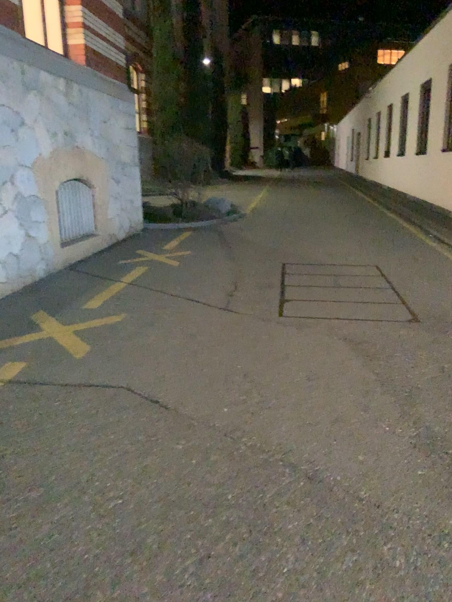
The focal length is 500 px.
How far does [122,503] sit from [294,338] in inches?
82.3

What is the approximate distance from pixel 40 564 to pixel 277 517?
89cm

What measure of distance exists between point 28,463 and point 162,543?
33.3 inches

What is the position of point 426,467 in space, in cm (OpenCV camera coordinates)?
(92, 79, 229)

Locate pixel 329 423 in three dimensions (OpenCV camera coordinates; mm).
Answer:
(557, 688, 2666)

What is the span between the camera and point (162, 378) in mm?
3174

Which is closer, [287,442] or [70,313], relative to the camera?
[287,442]

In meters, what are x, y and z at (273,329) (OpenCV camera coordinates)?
(0.39, 0.28, 4.03)

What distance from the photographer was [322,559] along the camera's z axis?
69.5 inches

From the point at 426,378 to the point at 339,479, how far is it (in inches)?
50.9

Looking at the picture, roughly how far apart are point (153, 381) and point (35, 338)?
1.22 meters

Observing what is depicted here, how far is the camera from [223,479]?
87.0 inches

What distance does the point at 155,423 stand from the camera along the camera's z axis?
2662mm

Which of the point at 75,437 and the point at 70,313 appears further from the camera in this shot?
the point at 70,313

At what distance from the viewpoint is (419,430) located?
2594 mm

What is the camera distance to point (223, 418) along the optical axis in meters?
2.71

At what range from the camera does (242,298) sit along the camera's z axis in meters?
4.81

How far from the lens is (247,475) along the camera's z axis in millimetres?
2244

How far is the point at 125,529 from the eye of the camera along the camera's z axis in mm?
1910

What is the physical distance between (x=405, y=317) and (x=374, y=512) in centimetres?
260
